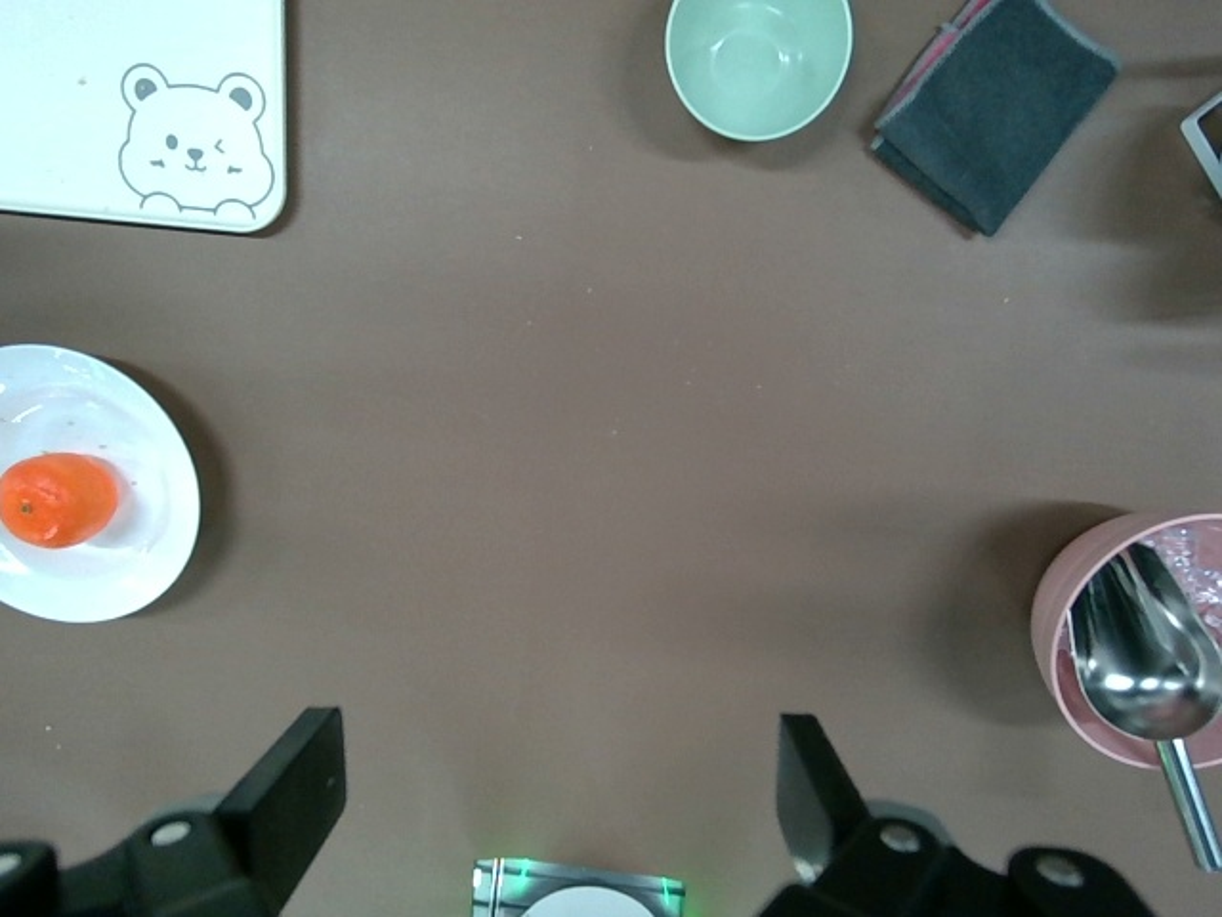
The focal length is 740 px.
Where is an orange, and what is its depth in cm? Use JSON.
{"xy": [58, 495], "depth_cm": 54.7}
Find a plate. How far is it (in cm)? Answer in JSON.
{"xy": [65, 402], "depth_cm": 58.3}
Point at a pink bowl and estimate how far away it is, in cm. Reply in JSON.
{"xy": [1093, 549], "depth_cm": 53.1}
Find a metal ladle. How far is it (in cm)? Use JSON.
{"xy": [1148, 660], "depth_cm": 55.2}
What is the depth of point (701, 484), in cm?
59.5
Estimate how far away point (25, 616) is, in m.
0.64
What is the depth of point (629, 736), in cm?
64.7
